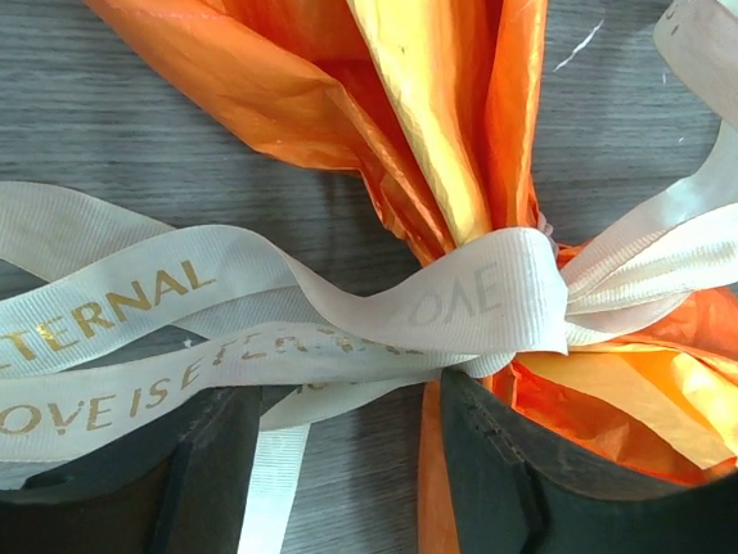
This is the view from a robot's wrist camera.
Q: Please say if the cream ribbon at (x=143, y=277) is on the left or right of the tool.
A: Left.
Q: Please say if the orange paper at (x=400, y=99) is on the left or right of the tool.
A: Right.
Q: With 0.3 in more along my pointing direction, would I still be short of the orange paper? Yes or no?
A: Yes.
